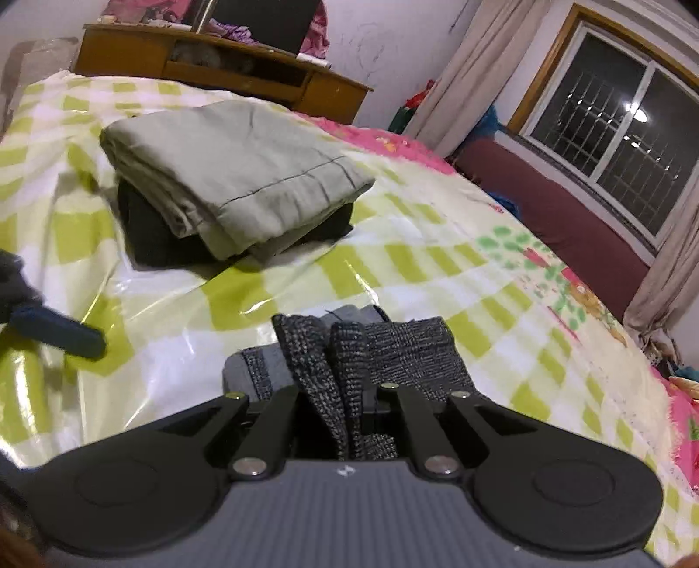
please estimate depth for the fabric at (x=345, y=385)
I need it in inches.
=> 3.9
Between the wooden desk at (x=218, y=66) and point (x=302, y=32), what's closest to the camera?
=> wooden desk at (x=218, y=66)
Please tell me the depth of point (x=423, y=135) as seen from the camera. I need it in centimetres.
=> 212.8
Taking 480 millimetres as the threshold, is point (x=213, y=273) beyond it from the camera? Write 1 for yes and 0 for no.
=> 0
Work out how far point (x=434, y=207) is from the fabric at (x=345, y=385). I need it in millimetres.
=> 589
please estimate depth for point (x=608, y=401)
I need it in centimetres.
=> 40.0
